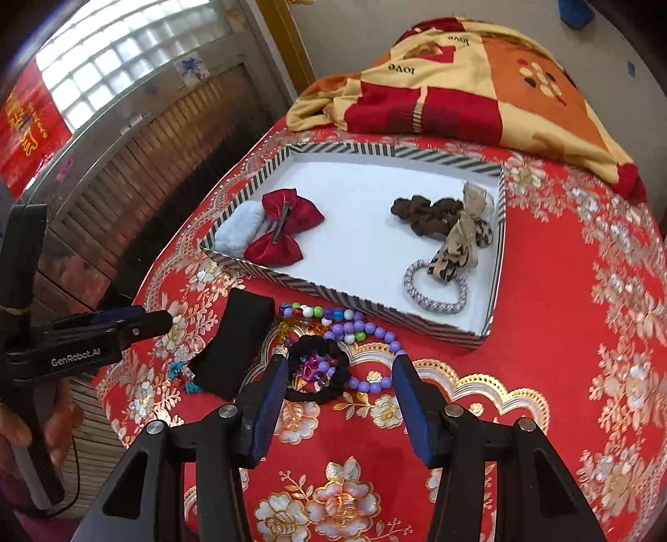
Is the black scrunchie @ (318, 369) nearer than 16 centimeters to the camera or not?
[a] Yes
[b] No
[b]
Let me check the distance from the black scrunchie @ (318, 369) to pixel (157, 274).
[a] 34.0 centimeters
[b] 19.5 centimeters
[a]
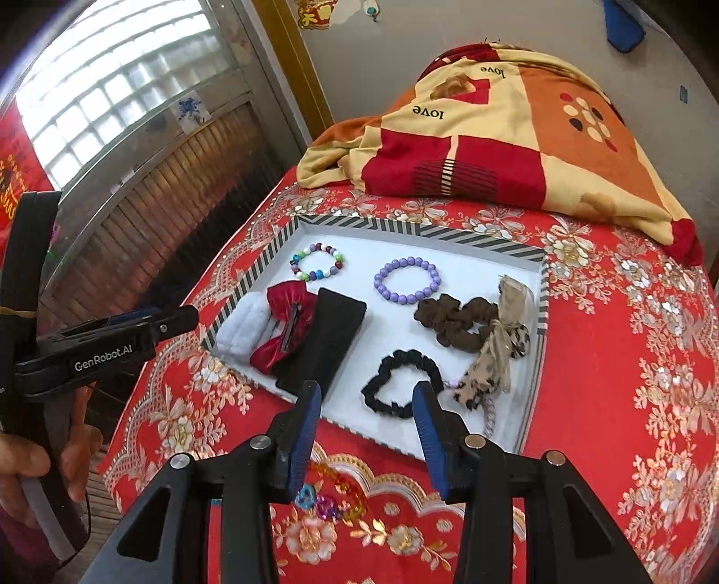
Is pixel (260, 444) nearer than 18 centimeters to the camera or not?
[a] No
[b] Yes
[b]
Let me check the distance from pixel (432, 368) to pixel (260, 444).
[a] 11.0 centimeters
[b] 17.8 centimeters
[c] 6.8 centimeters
[b]
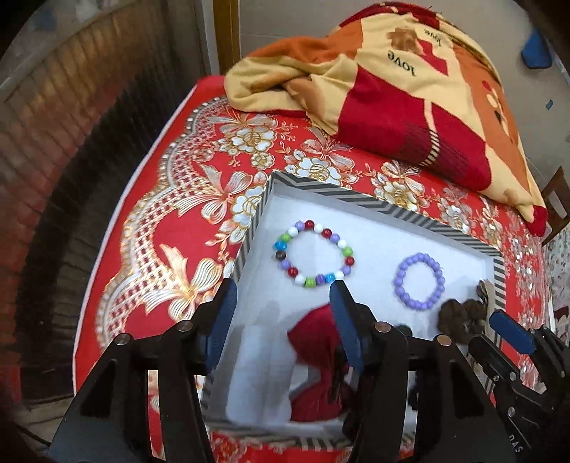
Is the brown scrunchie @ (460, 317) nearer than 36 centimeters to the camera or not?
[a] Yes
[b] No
[a]
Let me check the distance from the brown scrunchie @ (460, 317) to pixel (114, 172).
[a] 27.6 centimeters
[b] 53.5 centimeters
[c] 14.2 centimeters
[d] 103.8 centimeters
[b]
